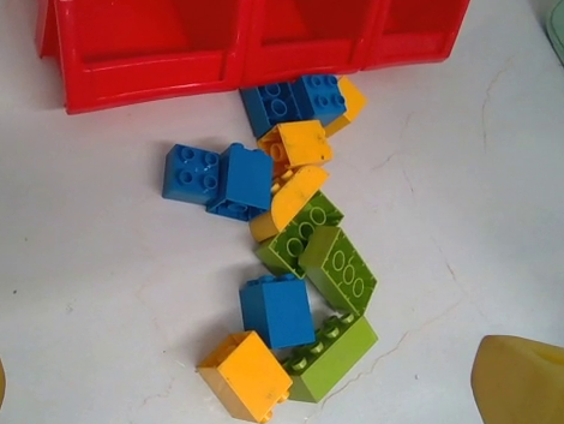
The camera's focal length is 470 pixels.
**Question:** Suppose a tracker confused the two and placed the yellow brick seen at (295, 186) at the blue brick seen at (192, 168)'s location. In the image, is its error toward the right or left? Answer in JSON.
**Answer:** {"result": "left"}

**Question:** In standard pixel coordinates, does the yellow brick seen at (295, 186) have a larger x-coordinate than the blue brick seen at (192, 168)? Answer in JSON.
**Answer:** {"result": "yes"}

